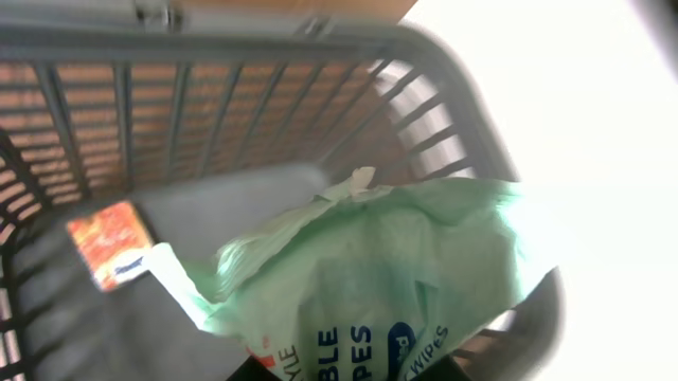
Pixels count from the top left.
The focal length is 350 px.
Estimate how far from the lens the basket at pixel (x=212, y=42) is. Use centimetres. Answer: 21.9 centimetres.
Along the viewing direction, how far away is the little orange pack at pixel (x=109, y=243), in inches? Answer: 12.8 inches.
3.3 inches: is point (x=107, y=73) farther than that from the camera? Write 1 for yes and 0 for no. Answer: 1
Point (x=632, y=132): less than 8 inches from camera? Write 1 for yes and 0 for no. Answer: 0
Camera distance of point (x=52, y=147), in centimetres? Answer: 24.9 centimetres.
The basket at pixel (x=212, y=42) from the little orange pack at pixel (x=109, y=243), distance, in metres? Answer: 0.228 metres.
